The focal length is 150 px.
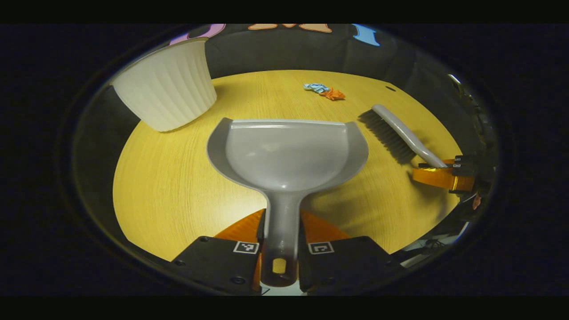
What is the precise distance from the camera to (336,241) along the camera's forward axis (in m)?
0.07

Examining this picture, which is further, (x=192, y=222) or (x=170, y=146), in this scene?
(x=170, y=146)

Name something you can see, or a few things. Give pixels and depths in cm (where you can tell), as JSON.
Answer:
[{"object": "trash", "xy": [322, 89], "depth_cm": 30.2}, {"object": "wooden desktop", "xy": [178, 186]}, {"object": "grey dustpan", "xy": [289, 153]}, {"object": "white ribbed garbage bin", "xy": [166, 84]}, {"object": "broom", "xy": [402, 133]}]

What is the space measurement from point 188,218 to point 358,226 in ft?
0.72

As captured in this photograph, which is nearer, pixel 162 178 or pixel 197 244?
pixel 197 244

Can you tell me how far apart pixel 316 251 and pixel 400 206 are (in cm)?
18.1

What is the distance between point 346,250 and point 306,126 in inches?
6.93

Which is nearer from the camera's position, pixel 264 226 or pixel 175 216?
pixel 264 226

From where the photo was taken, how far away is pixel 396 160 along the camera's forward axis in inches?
7.63

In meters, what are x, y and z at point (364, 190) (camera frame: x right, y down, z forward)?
(0.110, 0.043, 0.168)

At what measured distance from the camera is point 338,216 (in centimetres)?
15.1

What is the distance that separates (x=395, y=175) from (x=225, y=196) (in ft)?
0.85

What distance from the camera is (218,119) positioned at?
0.813ft

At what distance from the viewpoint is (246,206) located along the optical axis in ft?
0.52

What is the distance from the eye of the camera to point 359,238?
0.07 metres

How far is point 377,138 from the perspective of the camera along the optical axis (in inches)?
8.75

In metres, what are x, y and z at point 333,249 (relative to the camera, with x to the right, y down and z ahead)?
(0.028, 0.056, 0.063)

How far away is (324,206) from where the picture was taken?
6.27 inches
